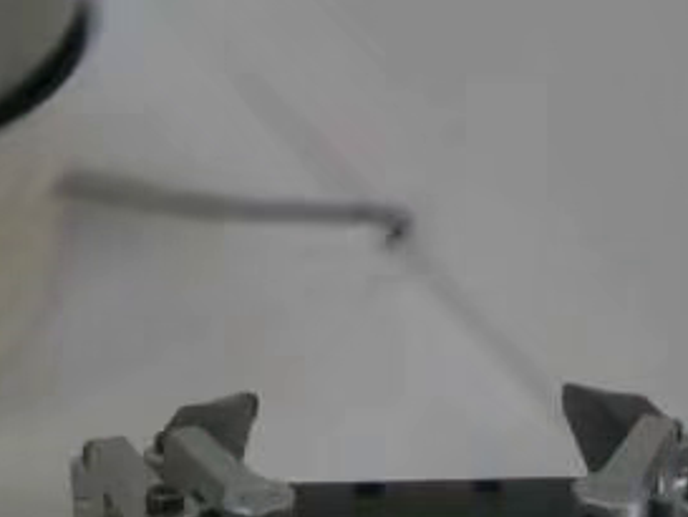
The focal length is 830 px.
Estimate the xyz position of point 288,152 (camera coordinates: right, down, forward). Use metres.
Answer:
(-0.038, -0.073, 0.574)

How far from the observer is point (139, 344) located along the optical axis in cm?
41.8

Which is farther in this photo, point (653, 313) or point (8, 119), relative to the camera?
point (653, 313)

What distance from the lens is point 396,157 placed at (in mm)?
542

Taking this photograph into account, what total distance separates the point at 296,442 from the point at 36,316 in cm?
14.1

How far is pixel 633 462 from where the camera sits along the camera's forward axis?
16.4 centimetres

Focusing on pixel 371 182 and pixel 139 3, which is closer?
pixel 371 182

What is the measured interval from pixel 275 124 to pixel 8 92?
32.3cm

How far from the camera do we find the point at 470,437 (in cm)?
43.1

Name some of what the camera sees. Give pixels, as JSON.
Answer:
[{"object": "thin cord", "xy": [233, 213]}]

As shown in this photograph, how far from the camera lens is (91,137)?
1.730 feet

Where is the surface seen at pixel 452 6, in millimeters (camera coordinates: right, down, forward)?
(64, -147, 478)

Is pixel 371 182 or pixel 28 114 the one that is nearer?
pixel 28 114

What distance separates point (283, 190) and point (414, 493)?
0.398 meters

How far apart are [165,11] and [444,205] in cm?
30.7

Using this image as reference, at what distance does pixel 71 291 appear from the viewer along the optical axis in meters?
0.431

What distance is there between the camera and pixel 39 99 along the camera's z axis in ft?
0.964

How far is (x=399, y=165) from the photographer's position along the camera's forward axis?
1.778 feet
